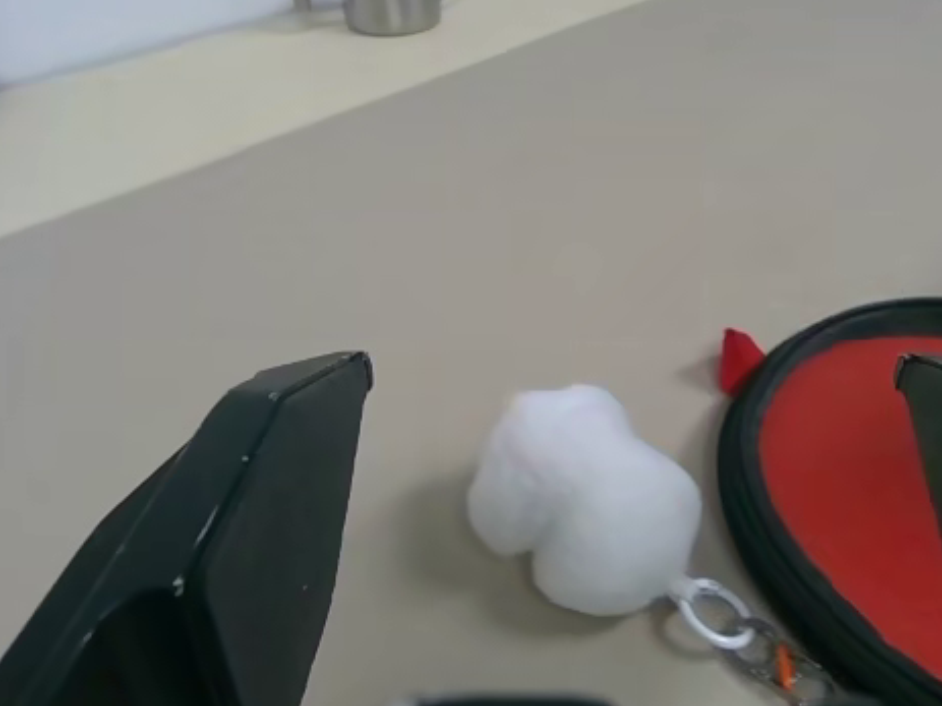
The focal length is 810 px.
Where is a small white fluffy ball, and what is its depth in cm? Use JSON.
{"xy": [582, 501], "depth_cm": 21.0}
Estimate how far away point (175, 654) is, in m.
0.060
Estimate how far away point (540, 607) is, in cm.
21.8
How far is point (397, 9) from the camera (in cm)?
61.8
